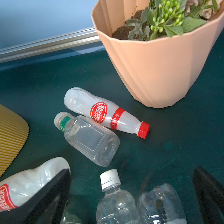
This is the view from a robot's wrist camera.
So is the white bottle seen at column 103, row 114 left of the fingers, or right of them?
left
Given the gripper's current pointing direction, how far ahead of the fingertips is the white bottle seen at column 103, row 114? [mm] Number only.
161
